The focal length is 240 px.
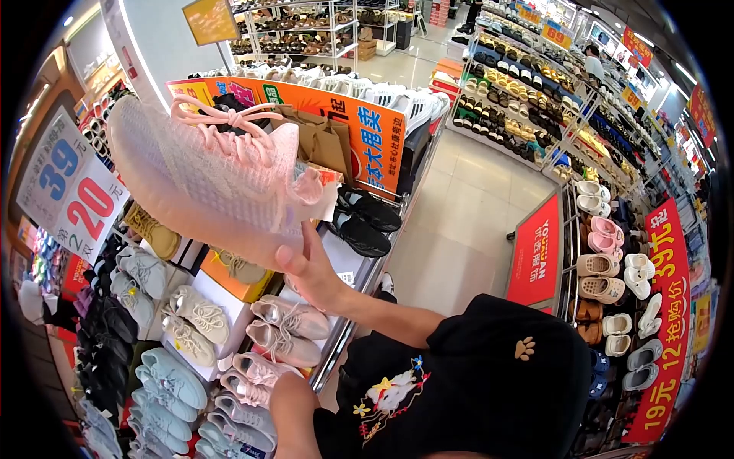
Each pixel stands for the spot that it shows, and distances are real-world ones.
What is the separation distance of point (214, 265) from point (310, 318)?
12.89 inches

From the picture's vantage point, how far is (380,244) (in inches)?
28.96

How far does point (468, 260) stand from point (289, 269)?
1691mm

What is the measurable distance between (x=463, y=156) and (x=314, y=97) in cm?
195.3

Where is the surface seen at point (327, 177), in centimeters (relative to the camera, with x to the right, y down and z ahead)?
(-4.1, -4.8, 22.9)

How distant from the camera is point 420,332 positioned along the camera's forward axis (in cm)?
35.1

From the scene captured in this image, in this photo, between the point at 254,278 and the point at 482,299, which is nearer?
the point at 482,299

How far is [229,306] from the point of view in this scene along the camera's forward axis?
0.564m

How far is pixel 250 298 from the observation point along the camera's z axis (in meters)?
0.619

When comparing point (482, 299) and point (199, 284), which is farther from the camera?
point (199, 284)

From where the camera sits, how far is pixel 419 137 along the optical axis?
26.54 inches

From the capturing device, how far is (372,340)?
0.580 meters

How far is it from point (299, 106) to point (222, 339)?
717 millimetres

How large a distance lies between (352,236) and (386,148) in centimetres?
28.6

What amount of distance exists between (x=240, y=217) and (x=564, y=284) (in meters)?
1.306

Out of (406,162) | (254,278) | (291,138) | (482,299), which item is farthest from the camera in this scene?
(406,162)

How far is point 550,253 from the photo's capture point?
1047 mm

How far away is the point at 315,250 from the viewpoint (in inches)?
10.04

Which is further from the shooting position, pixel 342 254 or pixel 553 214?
pixel 553 214

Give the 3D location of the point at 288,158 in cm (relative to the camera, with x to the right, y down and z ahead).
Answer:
(-6.4, -5.4, 17.6)

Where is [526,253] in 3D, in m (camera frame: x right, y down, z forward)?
(1.118, 0.196, 1.386)

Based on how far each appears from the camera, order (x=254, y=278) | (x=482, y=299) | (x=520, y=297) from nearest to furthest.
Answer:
(x=482, y=299) → (x=254, y=278) → (x=520, y=297)

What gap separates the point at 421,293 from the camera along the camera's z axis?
1455 mm
